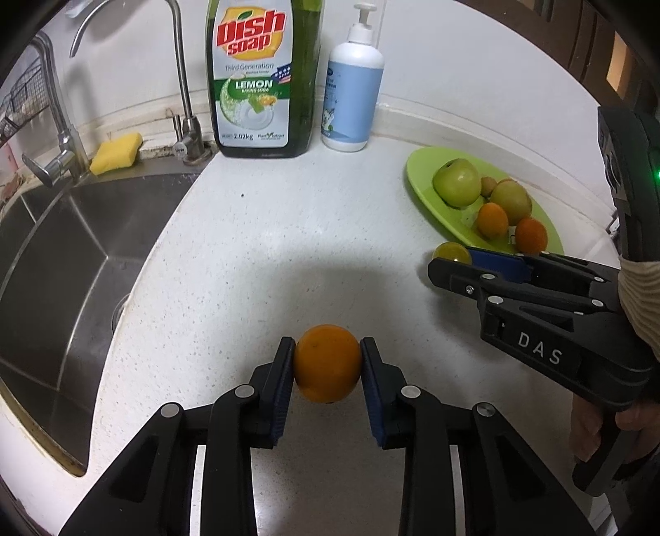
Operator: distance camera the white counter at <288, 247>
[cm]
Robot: 18.3 cm from the camera.
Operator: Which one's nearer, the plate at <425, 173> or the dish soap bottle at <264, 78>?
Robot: The dish soap bottle is nearer the lens.
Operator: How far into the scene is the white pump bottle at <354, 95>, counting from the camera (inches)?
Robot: Looks like 8.3 in.
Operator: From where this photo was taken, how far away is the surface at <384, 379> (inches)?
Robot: Looks like 3.3 in.
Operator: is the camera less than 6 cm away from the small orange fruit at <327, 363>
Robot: No
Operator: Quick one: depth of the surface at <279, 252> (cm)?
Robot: 18.0 cm or so.
